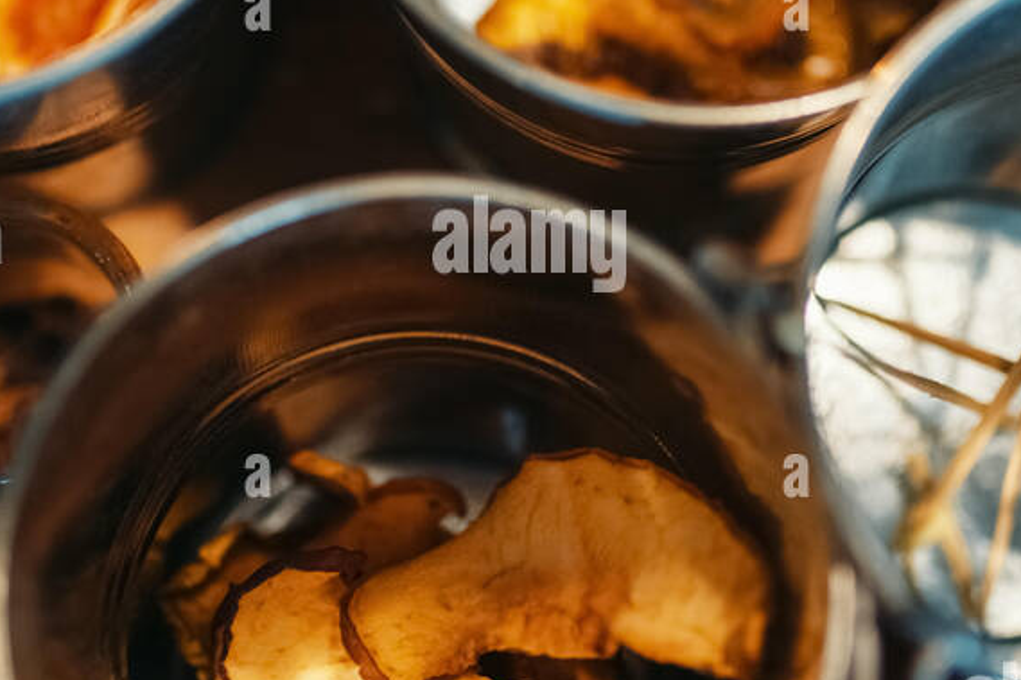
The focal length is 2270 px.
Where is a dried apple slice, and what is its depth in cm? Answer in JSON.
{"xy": [569, 578], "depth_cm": 32.5}
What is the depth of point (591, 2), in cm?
37.4
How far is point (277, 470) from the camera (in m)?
0.360
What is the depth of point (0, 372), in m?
0.359
